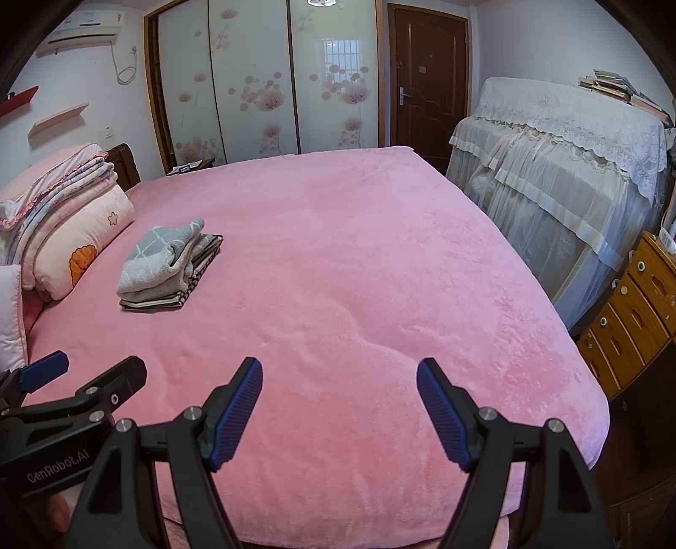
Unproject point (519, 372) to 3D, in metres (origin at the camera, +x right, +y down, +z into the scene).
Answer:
(0.295, 0.153, 0.321)

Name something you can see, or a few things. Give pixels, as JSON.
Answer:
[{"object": "wooden drawer chest", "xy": [635, 313]}]

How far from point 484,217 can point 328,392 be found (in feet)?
2.270

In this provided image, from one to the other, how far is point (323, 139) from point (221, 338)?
2061 mm

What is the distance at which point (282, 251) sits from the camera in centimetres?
62.3

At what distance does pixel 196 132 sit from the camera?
1888 mm

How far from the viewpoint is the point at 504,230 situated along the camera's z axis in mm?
1149

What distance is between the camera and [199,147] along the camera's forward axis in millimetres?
1992

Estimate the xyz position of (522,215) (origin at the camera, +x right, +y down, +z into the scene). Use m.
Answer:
(0.894, -0.302, 1.008)

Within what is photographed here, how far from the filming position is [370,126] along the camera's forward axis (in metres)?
1.949

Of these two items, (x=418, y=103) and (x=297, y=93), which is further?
(x=418, y=103)

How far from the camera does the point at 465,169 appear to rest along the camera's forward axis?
1577 mm

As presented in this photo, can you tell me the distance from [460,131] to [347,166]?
1095 millimetres

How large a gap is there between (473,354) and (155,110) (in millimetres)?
2878

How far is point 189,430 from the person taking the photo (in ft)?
0.195

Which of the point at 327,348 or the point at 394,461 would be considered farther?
the point at 327,348

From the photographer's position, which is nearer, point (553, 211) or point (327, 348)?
point (327, 348)

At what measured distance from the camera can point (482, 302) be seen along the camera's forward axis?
44.7 centimetres
